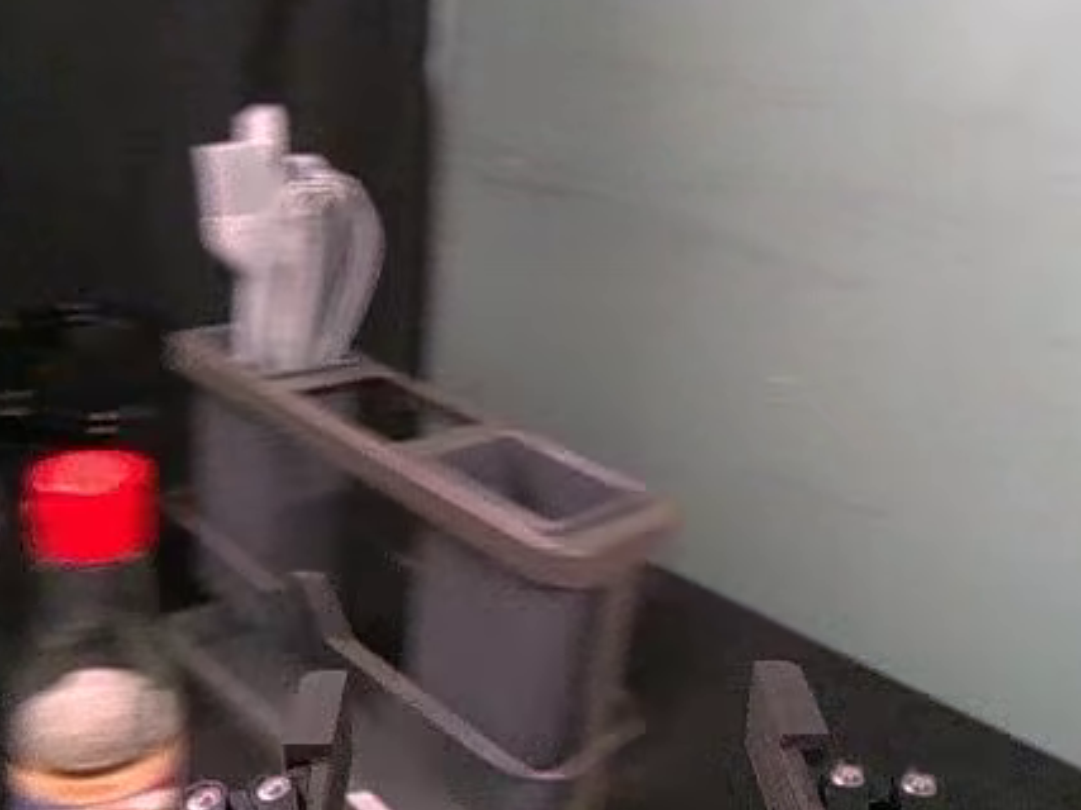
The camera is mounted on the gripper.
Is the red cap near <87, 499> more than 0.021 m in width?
Yes
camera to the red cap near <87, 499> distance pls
Approximately 27 cm
